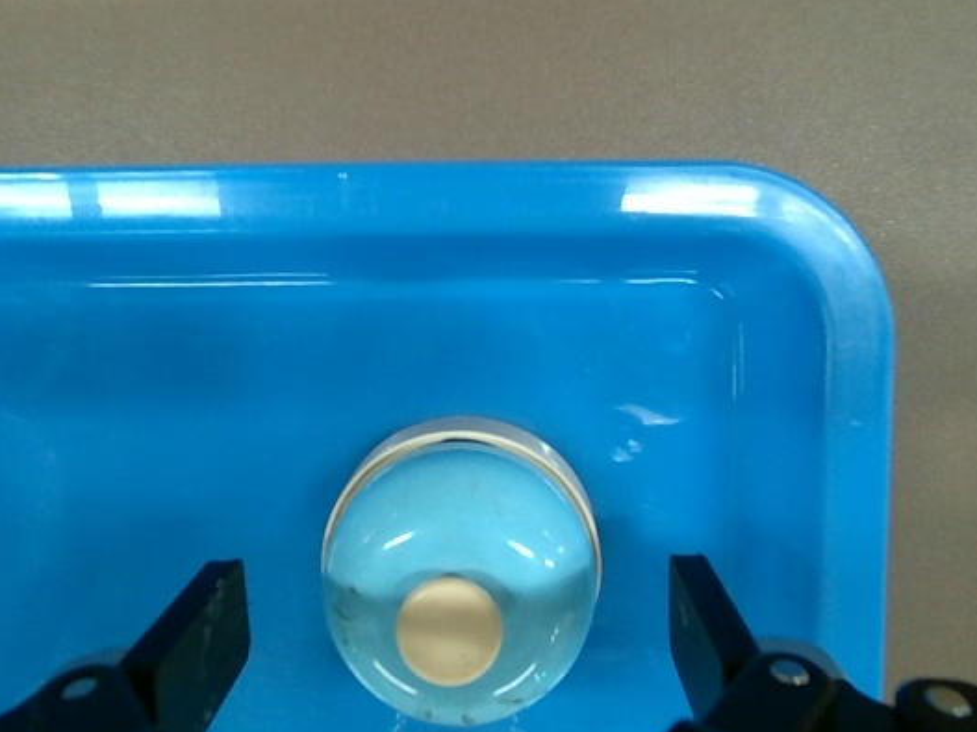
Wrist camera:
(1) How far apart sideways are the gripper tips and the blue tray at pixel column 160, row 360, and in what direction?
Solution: 2.8 in to the left.
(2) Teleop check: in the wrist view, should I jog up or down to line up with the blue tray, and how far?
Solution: 1.8 in up.
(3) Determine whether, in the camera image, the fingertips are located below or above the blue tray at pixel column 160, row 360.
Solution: Below.
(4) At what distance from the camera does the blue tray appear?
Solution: About 6.8 in.
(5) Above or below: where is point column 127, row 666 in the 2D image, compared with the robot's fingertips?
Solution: Below.
